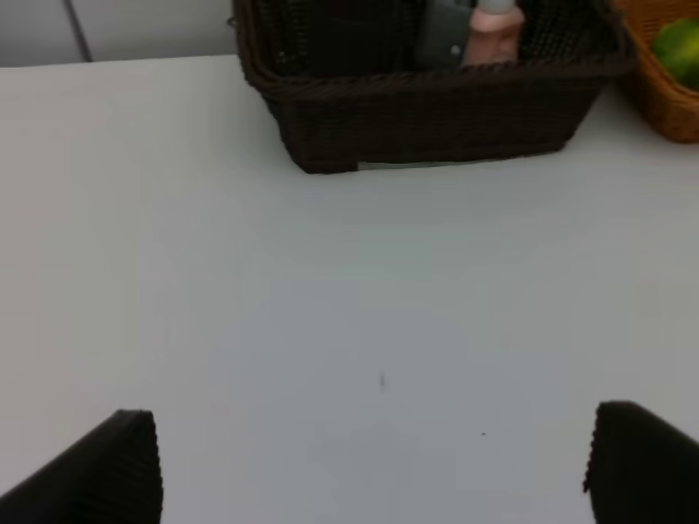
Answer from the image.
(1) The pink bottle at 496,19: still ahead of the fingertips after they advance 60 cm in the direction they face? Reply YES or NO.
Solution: NO
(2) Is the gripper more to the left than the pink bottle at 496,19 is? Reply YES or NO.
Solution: YES
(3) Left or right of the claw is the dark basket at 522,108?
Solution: right
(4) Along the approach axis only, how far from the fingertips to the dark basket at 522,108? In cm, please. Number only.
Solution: 40.5
